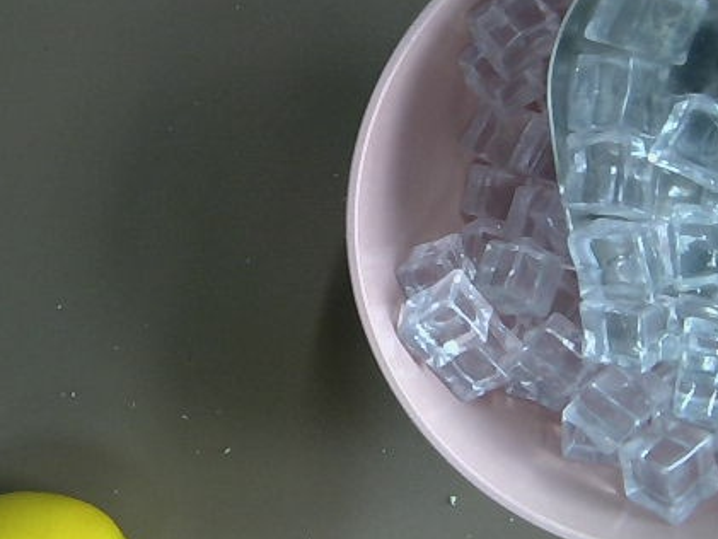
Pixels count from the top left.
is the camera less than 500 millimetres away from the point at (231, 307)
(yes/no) Yes.
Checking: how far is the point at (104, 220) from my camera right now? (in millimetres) 347 millimetres.
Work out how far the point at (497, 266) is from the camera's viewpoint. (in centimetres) 28.6 centimetres.
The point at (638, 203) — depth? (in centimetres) 24.8 centimetres.
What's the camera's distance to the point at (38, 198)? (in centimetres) 34.8 centimetres.
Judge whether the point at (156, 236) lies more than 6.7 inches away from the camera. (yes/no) Yes.
